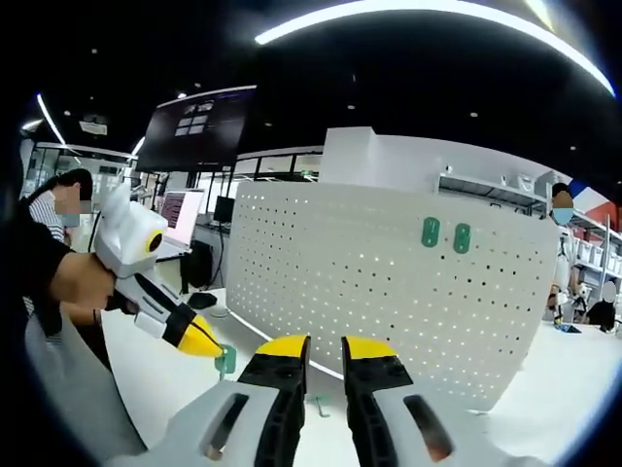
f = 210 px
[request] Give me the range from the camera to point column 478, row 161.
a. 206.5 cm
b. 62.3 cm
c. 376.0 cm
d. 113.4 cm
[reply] a.
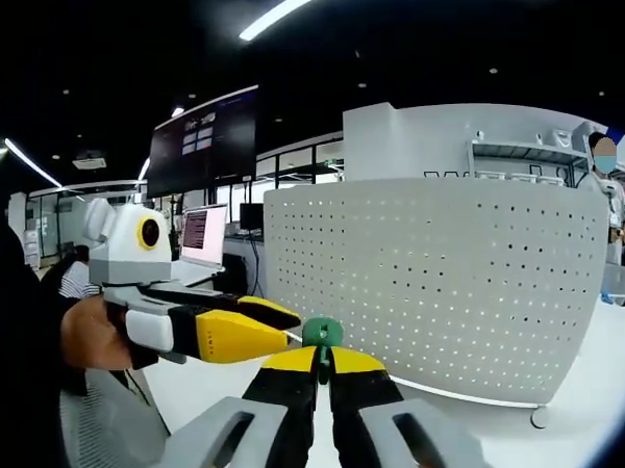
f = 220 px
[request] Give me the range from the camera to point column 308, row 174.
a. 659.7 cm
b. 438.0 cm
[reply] b.
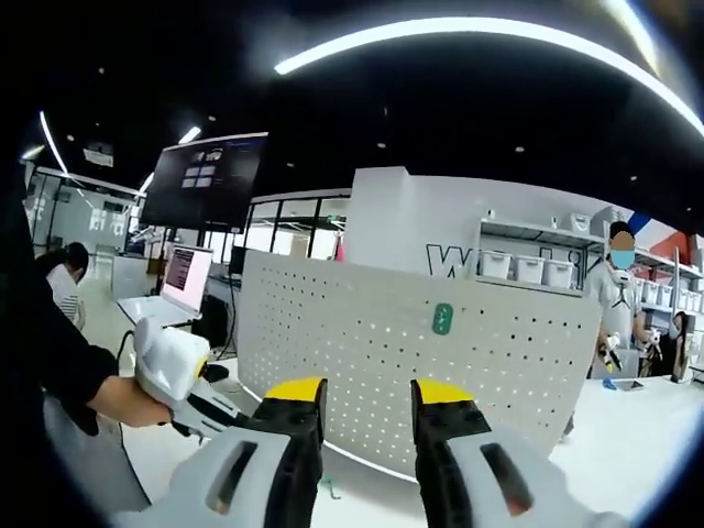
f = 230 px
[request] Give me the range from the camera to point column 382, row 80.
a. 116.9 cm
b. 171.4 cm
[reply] b.
